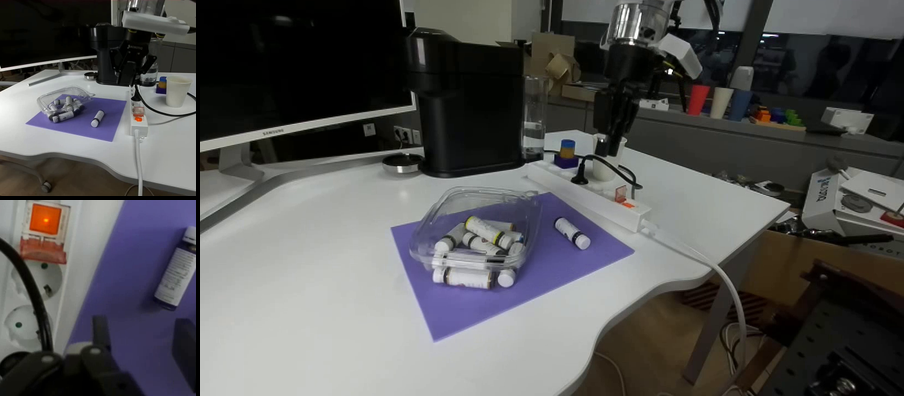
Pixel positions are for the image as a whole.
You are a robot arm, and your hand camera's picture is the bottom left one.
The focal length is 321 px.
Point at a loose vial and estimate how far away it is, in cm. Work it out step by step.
Position in the image: (180, 274)
Endpoints: (169, 261), (194, 273)
Apparent size = sqrt((194 - 169)**2 + (273 - 261)**2) = 28 px
Actual size ~ 2.5 cm
Distance = focal length * actual size / apparent size = 321 * 2.5 / 28 = 28.7 cm
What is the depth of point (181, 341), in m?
0.16
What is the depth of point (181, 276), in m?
0.29
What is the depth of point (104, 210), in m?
0.28
